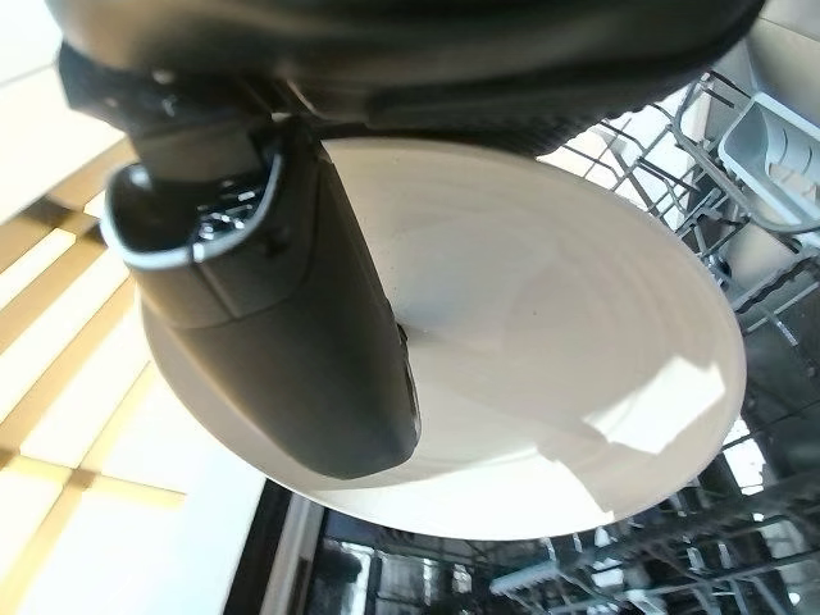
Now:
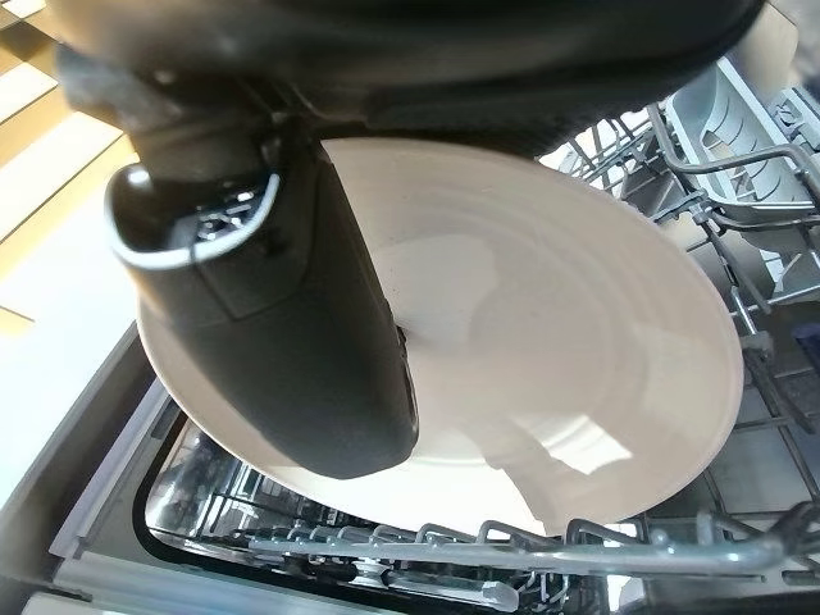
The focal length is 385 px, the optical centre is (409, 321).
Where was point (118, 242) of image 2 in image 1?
on the gripper
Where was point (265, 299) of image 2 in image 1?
on the gripper
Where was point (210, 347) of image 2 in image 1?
on the gripper
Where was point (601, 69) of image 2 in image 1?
on the gripper
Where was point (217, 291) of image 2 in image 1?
on the gripper
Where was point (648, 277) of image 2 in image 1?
moved
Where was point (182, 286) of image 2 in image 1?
on the gripper
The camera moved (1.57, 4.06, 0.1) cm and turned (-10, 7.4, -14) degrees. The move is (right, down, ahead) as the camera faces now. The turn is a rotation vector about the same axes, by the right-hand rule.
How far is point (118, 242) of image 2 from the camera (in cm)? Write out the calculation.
Same point in image 1: it moves with the camera, so can't triangulate
Depth by eye ≈ 5.1 cm
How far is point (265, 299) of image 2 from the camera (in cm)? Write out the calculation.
Same point in image 1: it moves with the camera, so can't triangulate
Depth by eye ≈ 5.4 cm
